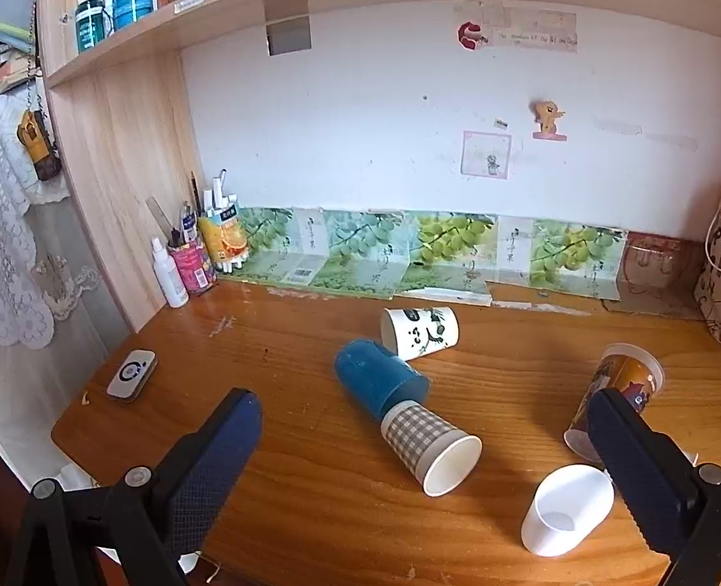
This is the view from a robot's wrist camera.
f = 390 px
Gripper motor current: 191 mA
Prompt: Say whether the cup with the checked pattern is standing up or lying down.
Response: The checked cup is lying on its side.

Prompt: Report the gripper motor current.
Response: The gripper motor current is 191 mA.

Prompt: What distance separates the plain white cup at pixel 567,510 from the camera? (Unit: cm) Return JSON.
Response: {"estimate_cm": 24.4}

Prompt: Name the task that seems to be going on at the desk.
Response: Gathering or stacking cups

Prompt: So how far away from us is the blue cup at pixel 378,377 in this picture? (Unit: cm) Return JSON.
Response: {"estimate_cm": 41.0}

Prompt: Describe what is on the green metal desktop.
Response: The desktop is brown wood, not green metal; several cups are on it.

